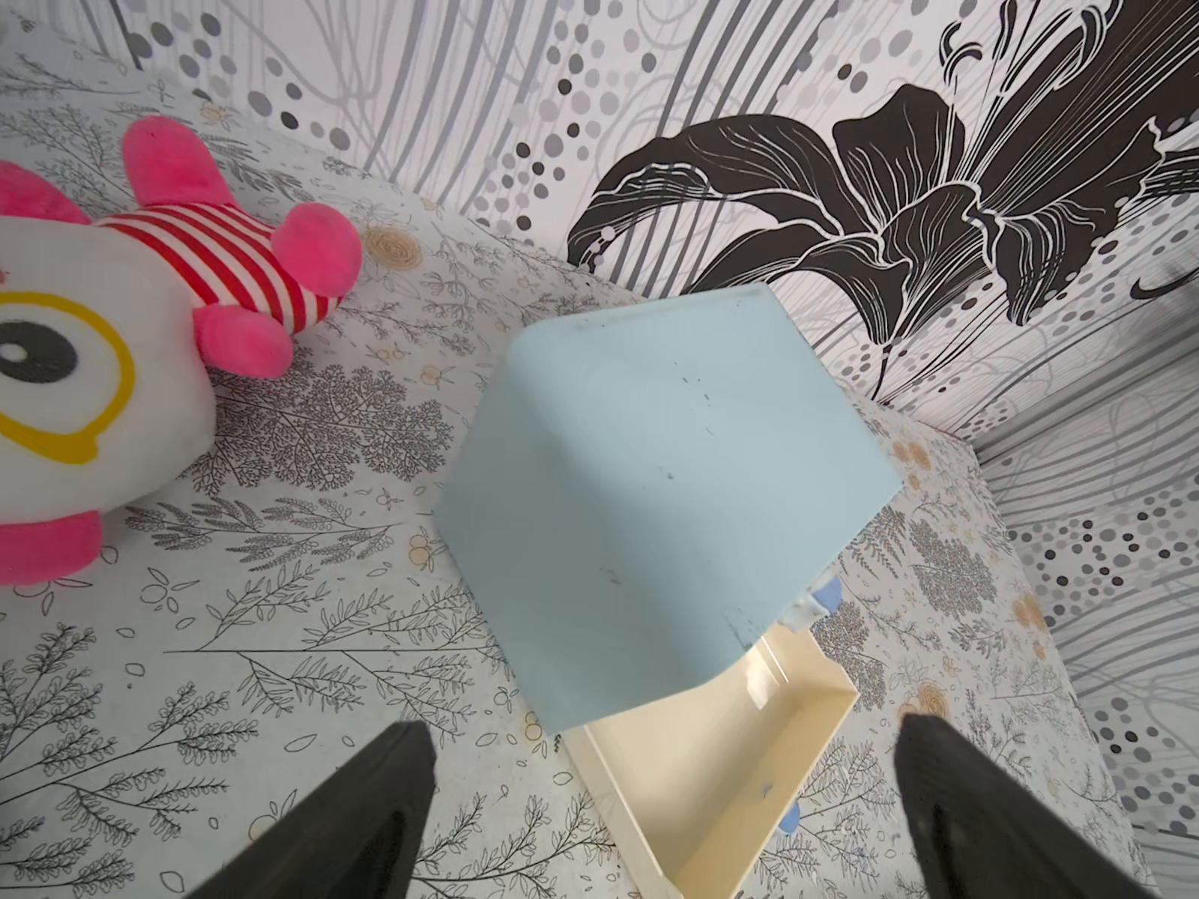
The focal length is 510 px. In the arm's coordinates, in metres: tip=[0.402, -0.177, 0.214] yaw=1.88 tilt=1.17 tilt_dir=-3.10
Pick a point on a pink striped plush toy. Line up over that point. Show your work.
Pink striped plush toy: pixel (81, 316)
Spot straight below the gripper: (430, 802)
Offset right in the image ≈ -0.173 m
Offset up in the image ≈ 0.134 m
Image right, in the arm's axes = (cos(yaw), sin(yaw)) = (cos(1.88), sin(1.88)) = (-0.304, 0.953)
Image up, in the arm's axes = (-sin(yaw), cos(yaw)) = (-0.953, -0.304)
Move = offset right * image right + offset up * image up = -0.173 * (-0.304, 0.953) + 0.134 * (-0.953, -0.304) = (-0.075, -0.206) m
Target = tip + move = (0.402, -0.177) + (-0.075, -0.206) = (0.327, -0.383) m
Length of the move = sqrt((-0.075)^2 + (-0.206)^2) = 0.219 m
Lined up already (within 0.02 m)? 0.219 >= 0.02, so no
